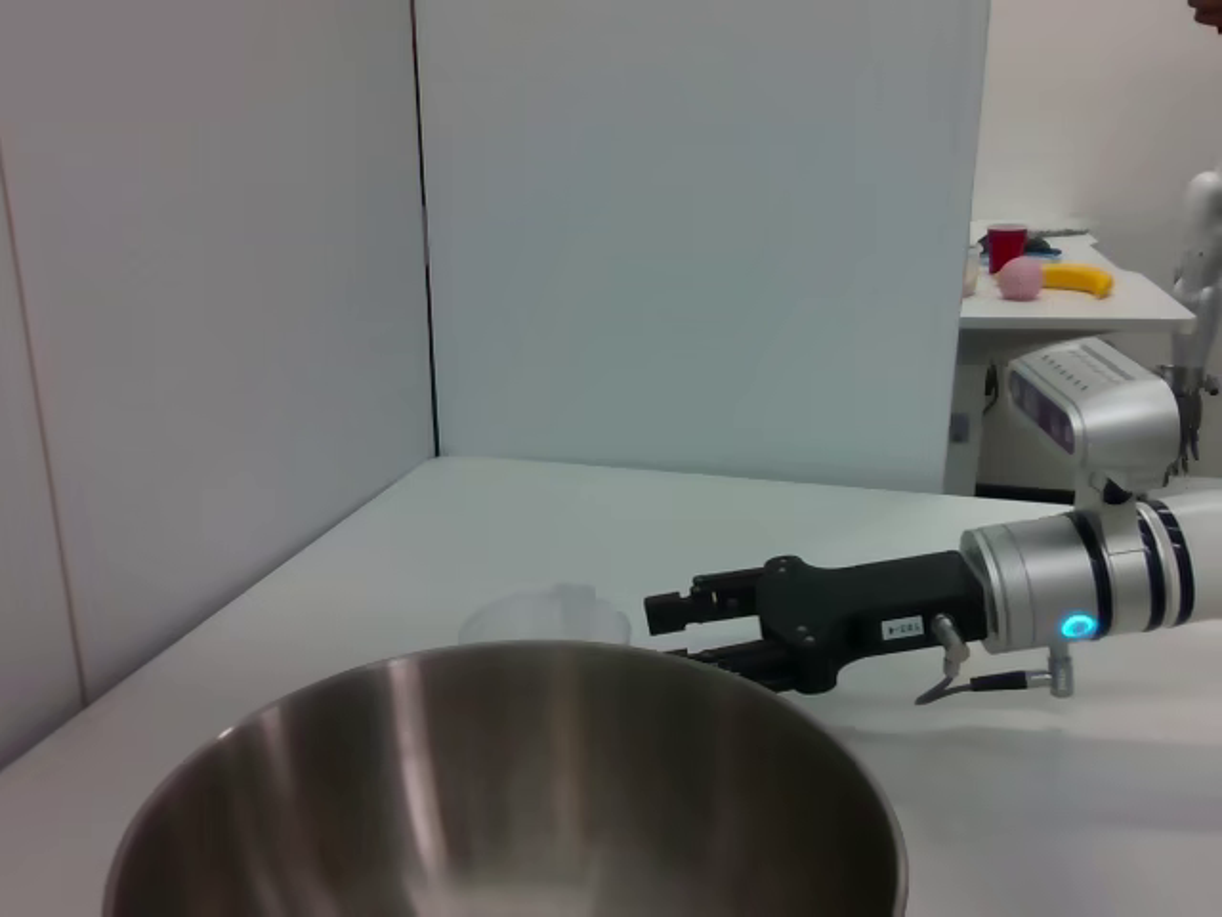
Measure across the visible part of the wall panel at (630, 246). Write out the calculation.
Real span ≈ 38.8 cm
Endpoints: (430, 246), (965, 246)
Apparent span = 965 − 430 = 535 px
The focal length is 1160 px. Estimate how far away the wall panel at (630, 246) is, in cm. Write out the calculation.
Distance from the camera = focal length × real span ÷ apparent span = 1160 × 38.8 ÷ 535 = 84.1 cm
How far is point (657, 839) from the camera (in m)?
0.406
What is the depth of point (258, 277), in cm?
68.2
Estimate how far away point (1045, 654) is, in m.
0.610
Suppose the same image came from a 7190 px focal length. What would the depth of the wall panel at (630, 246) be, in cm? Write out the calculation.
Distance from the camera = focal length × real span ÷ apparent span = 7190 × 38.8 ÷ 535 = 521.4 cm
